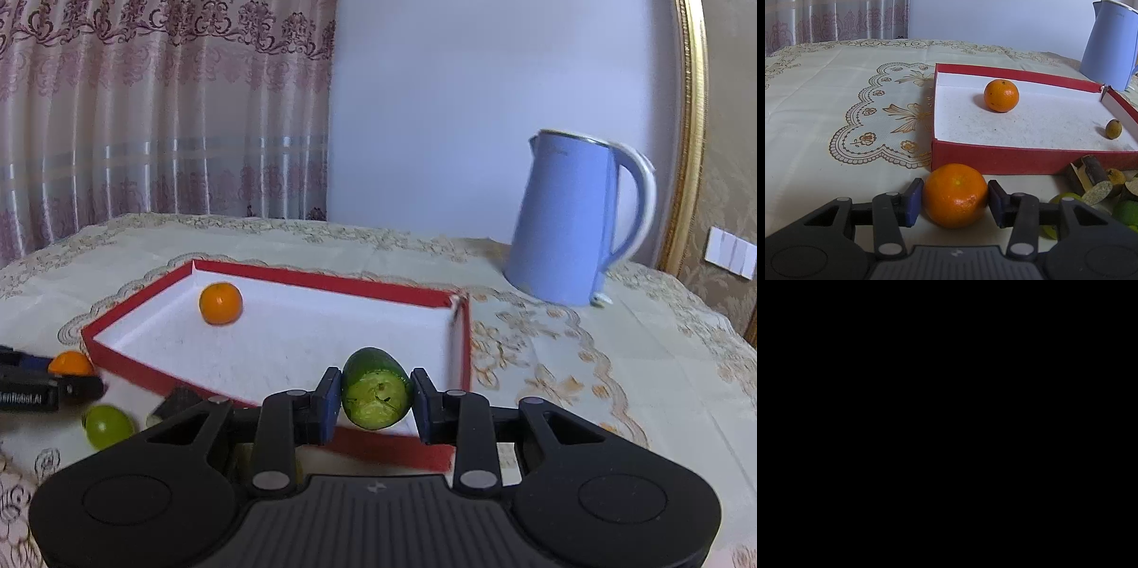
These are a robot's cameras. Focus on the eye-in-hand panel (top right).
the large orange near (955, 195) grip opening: 1.5 inches
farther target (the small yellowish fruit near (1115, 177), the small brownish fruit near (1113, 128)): The small brownish fruit
